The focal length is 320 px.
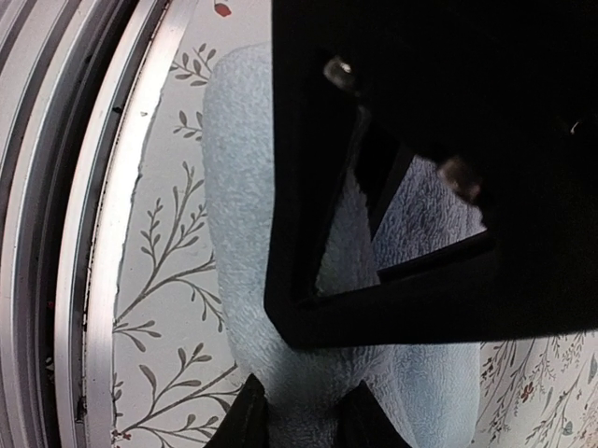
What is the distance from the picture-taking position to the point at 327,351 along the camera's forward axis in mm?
77

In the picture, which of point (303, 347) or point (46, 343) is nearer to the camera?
point (303, 347)

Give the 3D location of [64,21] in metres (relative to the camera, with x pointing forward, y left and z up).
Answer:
(0.097, 0.108, 0.092)

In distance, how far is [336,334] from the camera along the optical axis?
0.06m

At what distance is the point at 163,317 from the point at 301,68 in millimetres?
101

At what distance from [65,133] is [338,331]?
0.455 feet

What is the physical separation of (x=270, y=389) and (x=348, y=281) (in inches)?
1.48

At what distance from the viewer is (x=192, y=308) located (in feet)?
0.36

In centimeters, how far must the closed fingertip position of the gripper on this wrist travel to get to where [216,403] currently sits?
4.6

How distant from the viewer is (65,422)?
10.9 centimetres

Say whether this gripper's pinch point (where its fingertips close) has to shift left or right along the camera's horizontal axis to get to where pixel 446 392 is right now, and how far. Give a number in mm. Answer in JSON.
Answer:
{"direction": "right", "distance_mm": 62}

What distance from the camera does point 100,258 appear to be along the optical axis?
0.10 meters

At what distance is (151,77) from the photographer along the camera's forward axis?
4.33 inches

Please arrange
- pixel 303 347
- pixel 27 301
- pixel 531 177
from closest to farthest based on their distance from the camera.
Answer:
pixel 531 177 → pixel 303 347 → pixel 27 301

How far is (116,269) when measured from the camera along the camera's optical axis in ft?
0.34

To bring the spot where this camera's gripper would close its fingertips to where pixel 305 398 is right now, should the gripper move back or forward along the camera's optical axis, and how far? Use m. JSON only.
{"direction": "back", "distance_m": 0.018}

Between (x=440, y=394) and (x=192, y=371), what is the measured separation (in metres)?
0.10

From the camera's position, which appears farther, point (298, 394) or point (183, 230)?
point (183, 230)

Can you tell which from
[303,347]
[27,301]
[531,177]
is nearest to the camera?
[531,177]

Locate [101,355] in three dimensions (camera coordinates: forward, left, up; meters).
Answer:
(0.103, 0.080, -0.054)

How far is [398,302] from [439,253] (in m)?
0.03

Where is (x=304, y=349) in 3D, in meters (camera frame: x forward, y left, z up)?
(0.076, -0.001, -0.032)

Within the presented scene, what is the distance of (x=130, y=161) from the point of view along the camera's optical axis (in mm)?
107

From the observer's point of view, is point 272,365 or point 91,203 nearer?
point 272,365

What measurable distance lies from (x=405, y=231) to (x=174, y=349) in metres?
0.10

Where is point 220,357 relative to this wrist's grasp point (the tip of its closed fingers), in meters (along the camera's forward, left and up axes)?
(0.019, 0.032, 0.000)

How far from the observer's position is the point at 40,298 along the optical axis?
110 mm
